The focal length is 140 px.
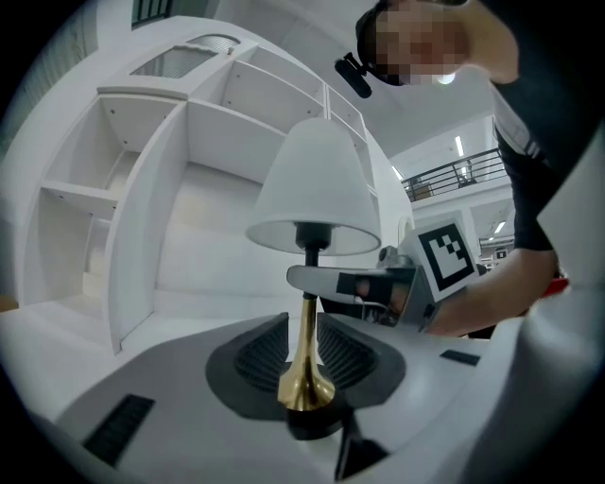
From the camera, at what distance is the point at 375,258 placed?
49.3 cm

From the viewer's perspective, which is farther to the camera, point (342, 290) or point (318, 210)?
point (342, 290)

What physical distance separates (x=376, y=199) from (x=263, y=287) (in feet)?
1.818

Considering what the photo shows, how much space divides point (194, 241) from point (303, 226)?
0.391 m

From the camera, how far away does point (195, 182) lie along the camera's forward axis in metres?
0.386

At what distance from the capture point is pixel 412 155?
11.408 ft

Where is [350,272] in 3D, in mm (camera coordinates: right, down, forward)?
(44, 28, 127)

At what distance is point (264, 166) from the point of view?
42.1cm

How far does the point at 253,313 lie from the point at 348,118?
1.117m

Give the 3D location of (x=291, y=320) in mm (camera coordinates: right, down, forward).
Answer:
(-43, 309, 521)

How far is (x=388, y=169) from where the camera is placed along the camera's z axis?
4.576ft

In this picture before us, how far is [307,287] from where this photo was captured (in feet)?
0.472

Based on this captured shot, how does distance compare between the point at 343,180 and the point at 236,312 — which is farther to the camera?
the point at 236,312

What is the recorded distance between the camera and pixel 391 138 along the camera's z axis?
3.512m

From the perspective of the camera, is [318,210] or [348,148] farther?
[348,148]

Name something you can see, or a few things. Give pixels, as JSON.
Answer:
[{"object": "gold stem", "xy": [306, 350]}]

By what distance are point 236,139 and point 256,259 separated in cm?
37.5

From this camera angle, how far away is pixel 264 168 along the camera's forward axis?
0.431 m
